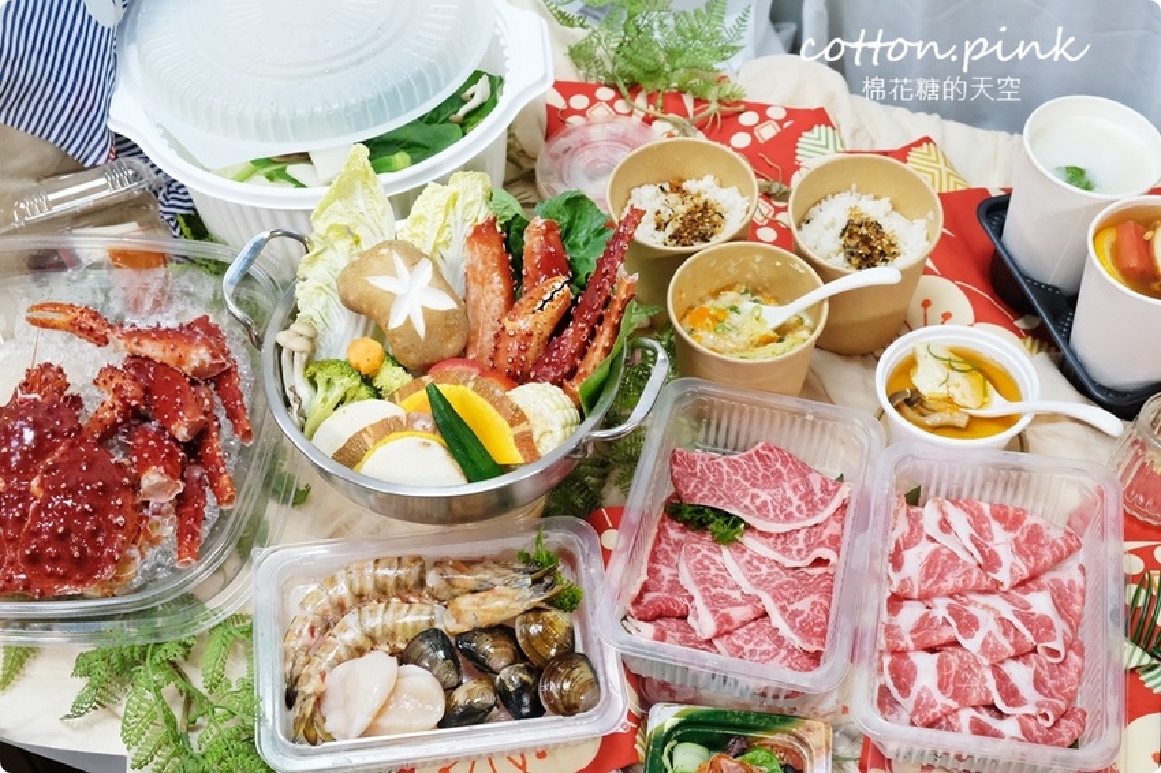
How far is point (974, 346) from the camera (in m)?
0.822
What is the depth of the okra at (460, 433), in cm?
77.2
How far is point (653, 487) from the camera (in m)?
0.751
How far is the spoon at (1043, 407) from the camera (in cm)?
82.5
